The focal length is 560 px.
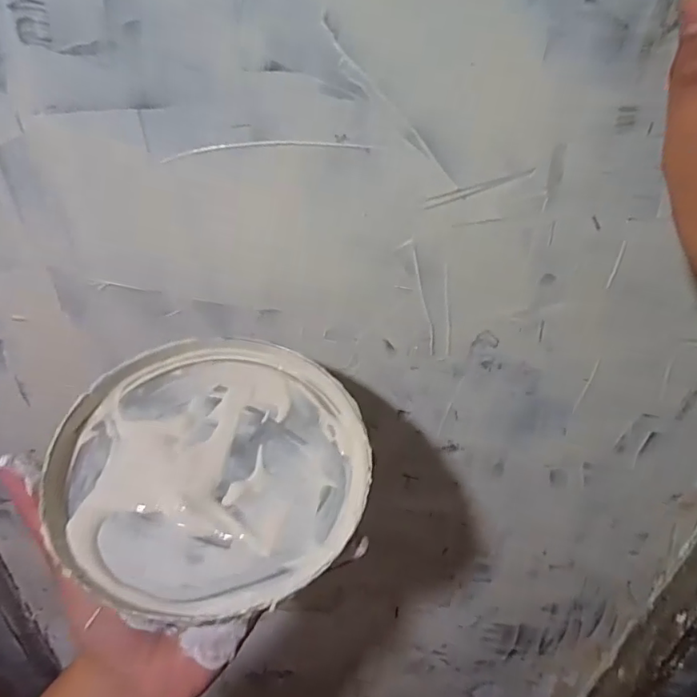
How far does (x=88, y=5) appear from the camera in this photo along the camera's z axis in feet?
0.820

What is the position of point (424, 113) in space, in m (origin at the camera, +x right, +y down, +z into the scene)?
(0.035, -0.109, 0.273)

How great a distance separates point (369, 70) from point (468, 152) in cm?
6.0

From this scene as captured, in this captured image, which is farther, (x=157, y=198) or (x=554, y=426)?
(x=554, y=426)

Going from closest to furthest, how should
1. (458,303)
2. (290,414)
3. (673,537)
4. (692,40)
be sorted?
1. (692,40)
2. (290,414)
3. (458,303)
4. (673,537)

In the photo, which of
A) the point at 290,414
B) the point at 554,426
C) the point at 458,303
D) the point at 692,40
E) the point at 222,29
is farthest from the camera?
the point at 554,426

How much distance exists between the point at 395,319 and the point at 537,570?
27.6 cm

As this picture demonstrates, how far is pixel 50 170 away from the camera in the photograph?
0.950 ft

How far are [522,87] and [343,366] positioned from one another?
0.175 meters

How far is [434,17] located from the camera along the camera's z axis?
25.3 cm

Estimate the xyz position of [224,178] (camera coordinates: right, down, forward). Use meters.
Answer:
(-0.065, -0.088, 0.297)

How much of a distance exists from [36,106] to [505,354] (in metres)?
0.283

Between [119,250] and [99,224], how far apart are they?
17 mm

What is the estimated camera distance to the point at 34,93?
0.876 ft

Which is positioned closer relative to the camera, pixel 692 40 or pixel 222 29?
pixel 692 40

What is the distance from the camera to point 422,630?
523mm

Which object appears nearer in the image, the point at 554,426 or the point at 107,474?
the point at 107,474

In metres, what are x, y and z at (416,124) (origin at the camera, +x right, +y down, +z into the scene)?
(0.032, -0.105, 0.276)

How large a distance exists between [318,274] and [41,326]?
17.7cm

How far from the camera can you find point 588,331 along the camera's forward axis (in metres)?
0.337

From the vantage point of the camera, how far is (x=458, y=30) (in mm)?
255

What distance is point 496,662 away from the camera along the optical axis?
552mm

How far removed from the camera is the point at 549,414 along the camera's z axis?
37.2cm
